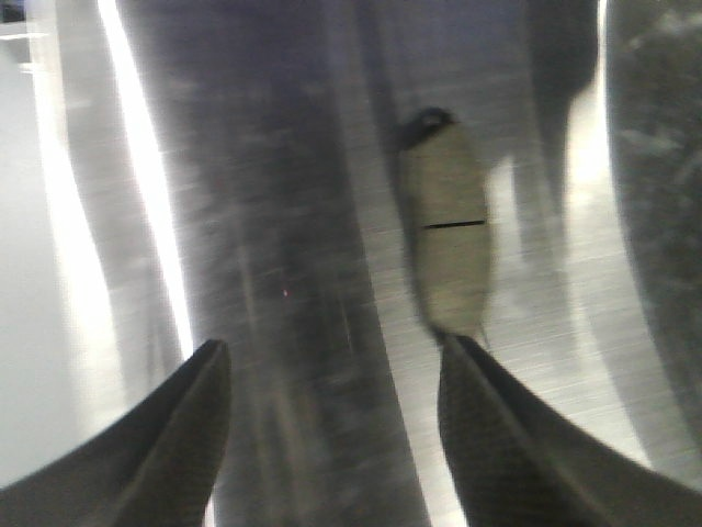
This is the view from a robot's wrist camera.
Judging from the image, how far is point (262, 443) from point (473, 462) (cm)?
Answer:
About 17.0 centimetres
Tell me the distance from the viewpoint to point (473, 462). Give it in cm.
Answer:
About 9.3 centimetres
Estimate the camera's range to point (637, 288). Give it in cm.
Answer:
About 26.8 centimetres
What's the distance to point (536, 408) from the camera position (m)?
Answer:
About 0.085 metres
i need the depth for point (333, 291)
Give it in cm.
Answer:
About 25.6 centimetres
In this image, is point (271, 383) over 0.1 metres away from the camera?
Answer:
Yes
